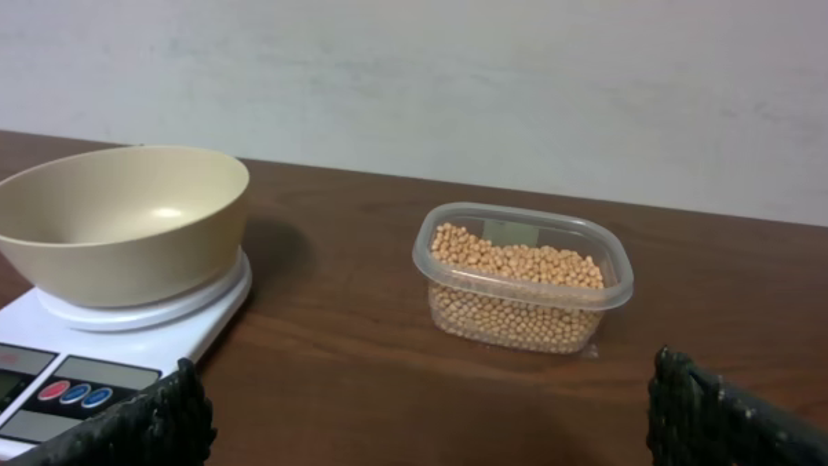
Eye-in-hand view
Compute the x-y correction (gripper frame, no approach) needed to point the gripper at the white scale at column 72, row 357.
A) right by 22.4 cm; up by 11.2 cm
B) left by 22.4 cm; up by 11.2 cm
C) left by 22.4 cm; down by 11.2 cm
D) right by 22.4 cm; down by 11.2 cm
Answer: C
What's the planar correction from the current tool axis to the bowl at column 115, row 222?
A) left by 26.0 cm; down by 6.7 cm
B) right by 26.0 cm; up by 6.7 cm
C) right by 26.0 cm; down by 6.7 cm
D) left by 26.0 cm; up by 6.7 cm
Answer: A
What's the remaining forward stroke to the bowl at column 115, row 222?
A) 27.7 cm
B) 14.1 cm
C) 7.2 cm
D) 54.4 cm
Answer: A
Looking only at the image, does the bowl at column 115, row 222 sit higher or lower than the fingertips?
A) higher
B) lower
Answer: A
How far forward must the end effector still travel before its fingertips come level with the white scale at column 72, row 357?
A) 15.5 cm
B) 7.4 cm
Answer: A
